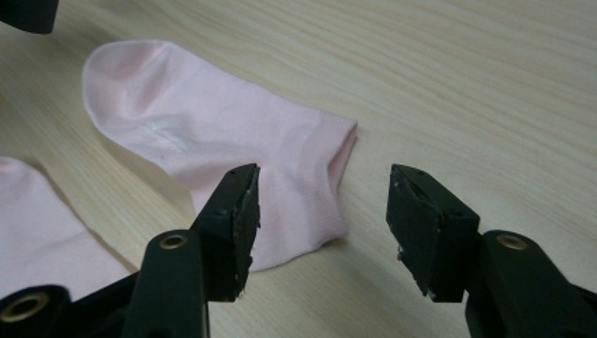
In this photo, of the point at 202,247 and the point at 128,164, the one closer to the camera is the point at 202,247.
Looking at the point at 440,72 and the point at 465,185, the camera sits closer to the point at 465,185.
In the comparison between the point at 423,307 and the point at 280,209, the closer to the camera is the point at 423,307.
